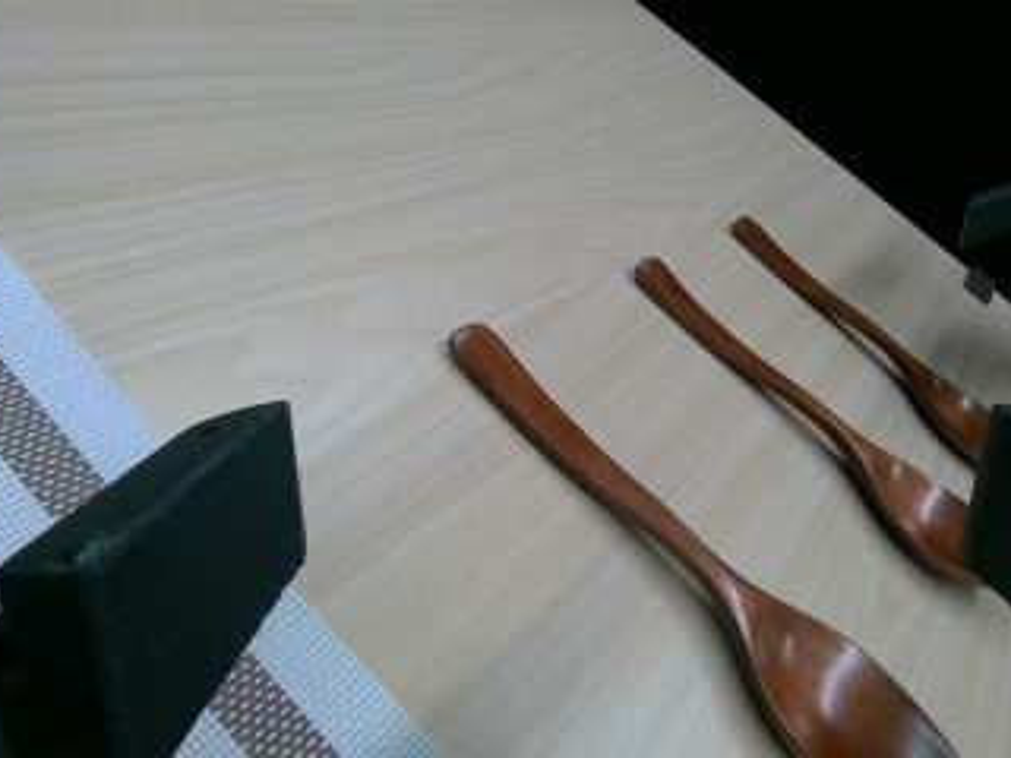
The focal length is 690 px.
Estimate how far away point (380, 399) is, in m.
0.189
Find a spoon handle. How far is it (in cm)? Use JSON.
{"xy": [481, 355], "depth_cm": 20.9}
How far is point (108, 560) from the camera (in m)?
0.054
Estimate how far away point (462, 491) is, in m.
0.182
